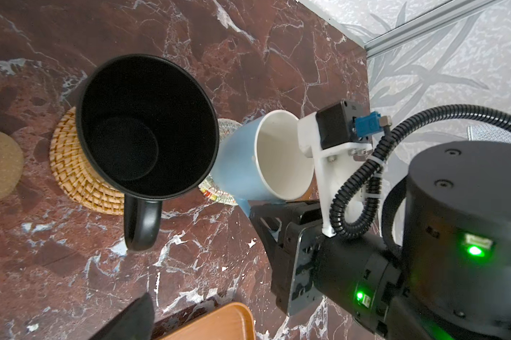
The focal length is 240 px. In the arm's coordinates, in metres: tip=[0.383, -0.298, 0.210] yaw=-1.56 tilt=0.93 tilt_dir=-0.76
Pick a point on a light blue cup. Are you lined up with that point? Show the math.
Light blue cup: pixel (255, 165)
Going straight down, the gripper lands at: (126, 253)
Offset right in the image ~ 0.068 m
Offset up in the image ~ 0.073 m
Image right, in the arm's axes = (cos(yaw), sin(yaw)) = (cos(-1.56), sin(-1.56)) = (0.011, -1.000)
Image up, in the arm's axes = (-sin(yaw), cos(yaw)) = (1.000, 0.011)
Move = offset right * image right + offset up * image up = 0.068 * (0.011, -1.000) + 0.073 * (1.000, 0.011) = (0.074, -0.067) m
New position = tip + move = (0.383, -0.298) + (0.074, -0.067) = (0.457, -0.365) m
Length of the move = sqrt(0.074**2 + (-0.067)**2) = 0.100 m
Lined up (within 0.02 m)? 0.100 >= 0.02, so no
